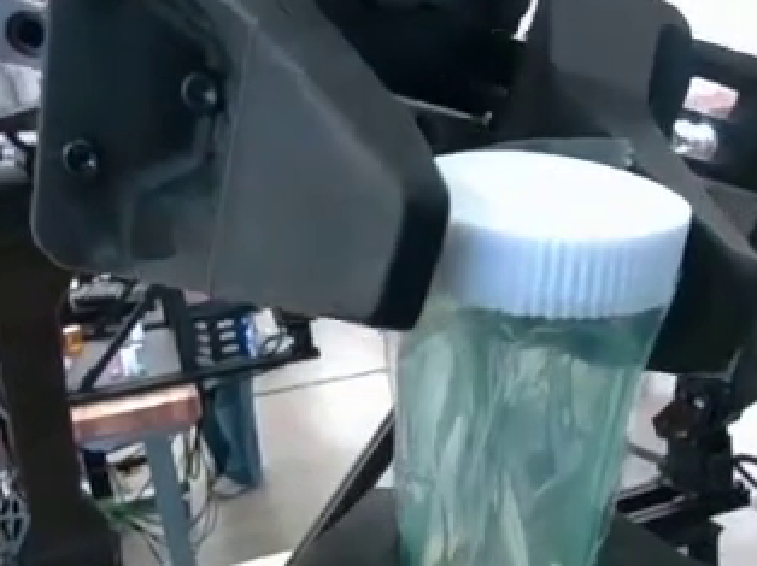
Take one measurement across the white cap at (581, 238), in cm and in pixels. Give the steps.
Actual size ≈ 2.1 cm
Opposite edges: (448, 227), (684, 247)
Size in pixels = √((684 − 448)² + (247 − 227)²) = 237 px
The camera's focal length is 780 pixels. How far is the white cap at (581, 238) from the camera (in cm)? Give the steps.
Depth = focal length × actual size / size in pixels = 780 × 2.1 / 237 = 6.9 cm
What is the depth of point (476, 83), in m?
0.118
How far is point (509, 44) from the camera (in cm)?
11.7
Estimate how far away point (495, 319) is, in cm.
7.0
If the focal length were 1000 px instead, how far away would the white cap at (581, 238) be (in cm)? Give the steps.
Depth = focal length × actual size / size in pixels = 1000 × 2.1 / 237 = 8.9 cm
